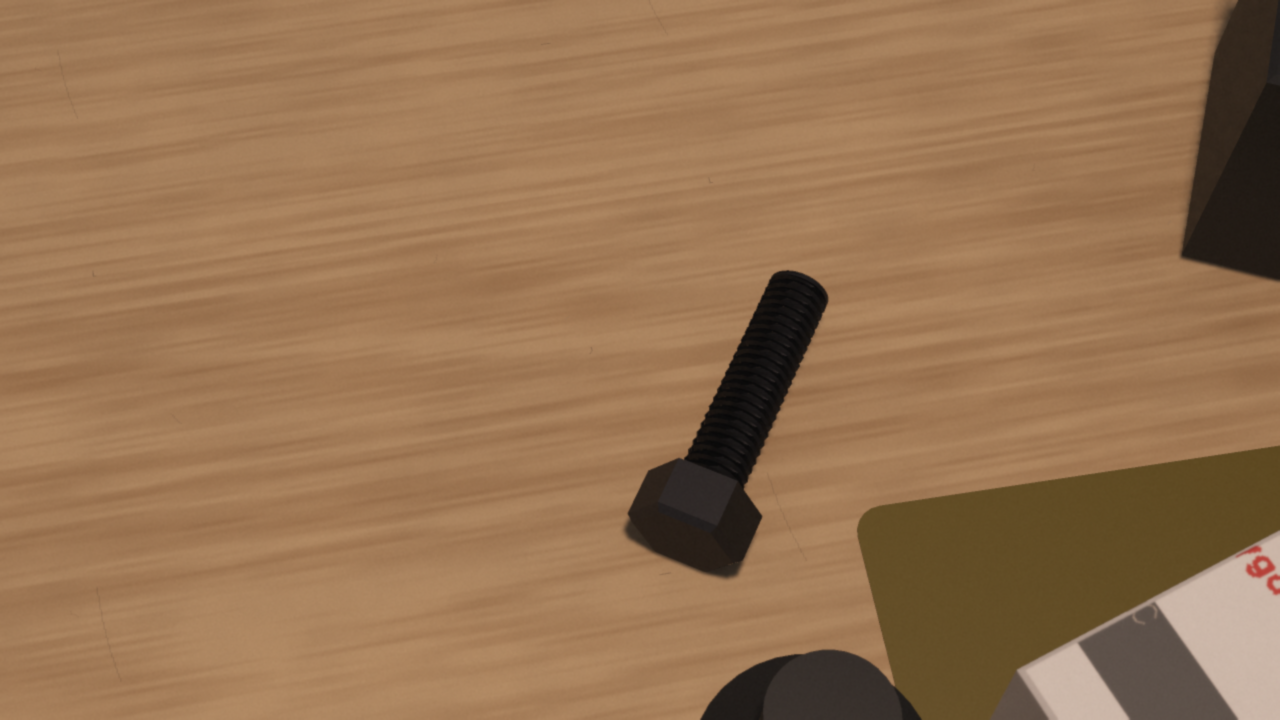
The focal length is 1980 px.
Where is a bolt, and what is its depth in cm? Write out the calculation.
Position in the image: (731, 436)
Endpoints: (674, 559), (809, 276)
Size in pixels = √((809 − 674)² + (559 − 276)²) = 314 px
Physical size ≈ 9.7 cm
Distance = focal length × physical size / size in pixels = 1980 × 9.7 / 314 = 61.2 cm
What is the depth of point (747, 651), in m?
0.57
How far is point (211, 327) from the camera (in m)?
0.61
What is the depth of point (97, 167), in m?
0.64
